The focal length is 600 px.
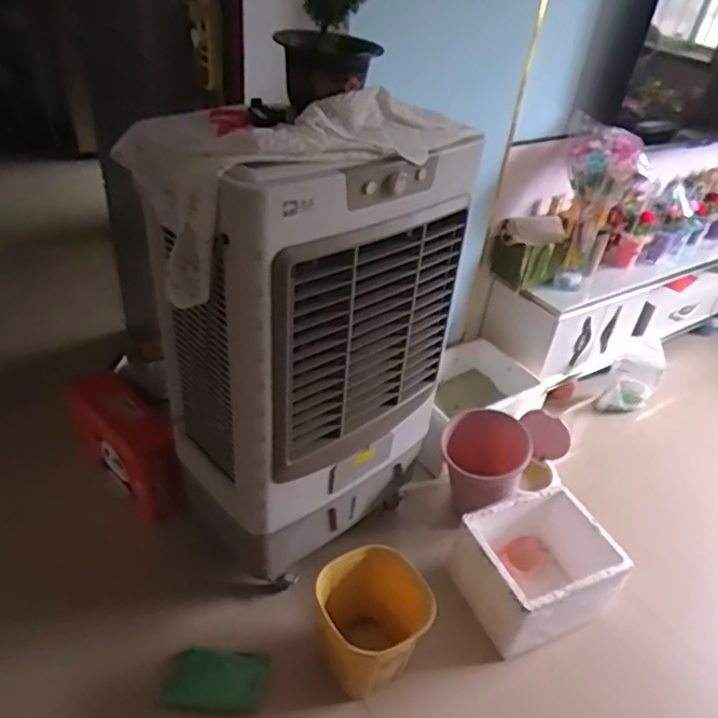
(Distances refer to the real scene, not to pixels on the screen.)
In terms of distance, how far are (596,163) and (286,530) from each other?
134.5cm

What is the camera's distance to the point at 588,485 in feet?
6.797

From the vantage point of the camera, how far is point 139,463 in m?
1.599

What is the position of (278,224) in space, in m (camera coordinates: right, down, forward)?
(-0.124, -0.207, 0.924)

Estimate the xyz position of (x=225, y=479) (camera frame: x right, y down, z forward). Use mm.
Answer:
(-292, 263, 1314)

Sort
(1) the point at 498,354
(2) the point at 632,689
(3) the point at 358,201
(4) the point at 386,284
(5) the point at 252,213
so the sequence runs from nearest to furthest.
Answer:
(5) the point at 252,213 → (3) the point at 358,201 → (4) the point at 386,284 → (2) the point at 632,689 → (1) the point at 498,354

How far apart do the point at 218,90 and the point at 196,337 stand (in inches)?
26.32

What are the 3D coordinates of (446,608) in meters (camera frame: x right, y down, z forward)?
(0.234, 0.664, 1.595)

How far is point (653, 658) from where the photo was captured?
152.5 centimetres

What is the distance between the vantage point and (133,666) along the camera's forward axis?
4.739 feet

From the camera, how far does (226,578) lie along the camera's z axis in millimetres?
1509

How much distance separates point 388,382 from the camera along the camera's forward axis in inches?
51.55

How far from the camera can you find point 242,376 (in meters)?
1.099

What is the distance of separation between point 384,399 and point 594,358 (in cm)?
129.6

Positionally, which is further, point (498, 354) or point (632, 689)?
point (498, 354)

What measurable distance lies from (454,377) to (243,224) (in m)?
1.336

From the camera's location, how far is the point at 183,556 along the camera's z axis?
1538mm

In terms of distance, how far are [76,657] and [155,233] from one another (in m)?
1.040

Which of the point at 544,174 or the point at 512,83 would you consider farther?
the point at 544,174

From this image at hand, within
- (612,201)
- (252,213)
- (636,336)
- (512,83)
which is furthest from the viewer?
(636,336)

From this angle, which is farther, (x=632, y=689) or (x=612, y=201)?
(x=612, y=201)

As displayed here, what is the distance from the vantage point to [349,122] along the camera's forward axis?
1.039 metres

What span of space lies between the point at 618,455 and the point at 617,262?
2.407ft
